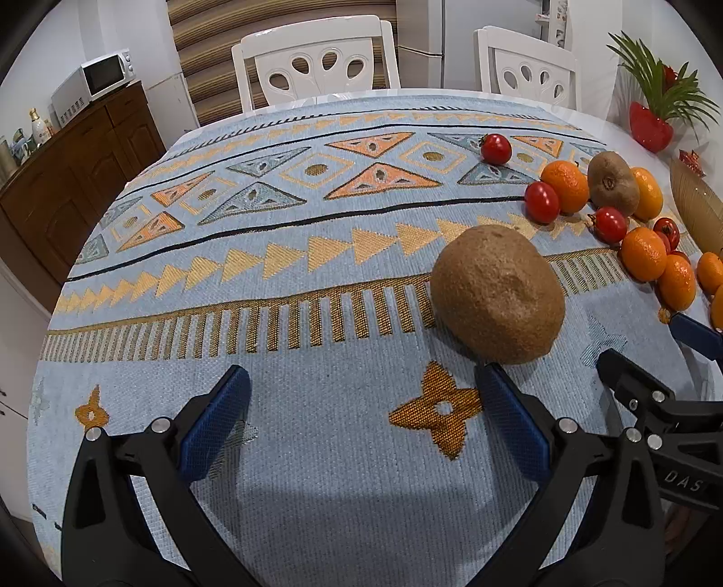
Q: Checking: how far is the surface at column 364, row 276 from my camera right now, in mm? Just the number.
A: 146
Q: distance camera the surface at column 593, row 215
(in mm) Just the number.
A: 157
Q: How far is the surface at column 398, row 409 from me, looking through this camera, in mm? Just the number.
A: 105
Q: How far is the surface at column 580, row 180 from where the picture was taken, in mm? Just the number.
A: 148
Q: How far into the scene is the surface at column 299, row 487, counting from the camera, in mm? Just the number.
A: 87
Q: Quick one: depth of the surface at column 242, row 311, in mm? Just the number.
A: 136
Q: Depth reading at the surface at column 396, row 384, in mm? Just the number.
A: 112
Q: How distant is the surface at column 398, row 409 from the surface at column 364, row 276, in mm? Just the number.
A: 70
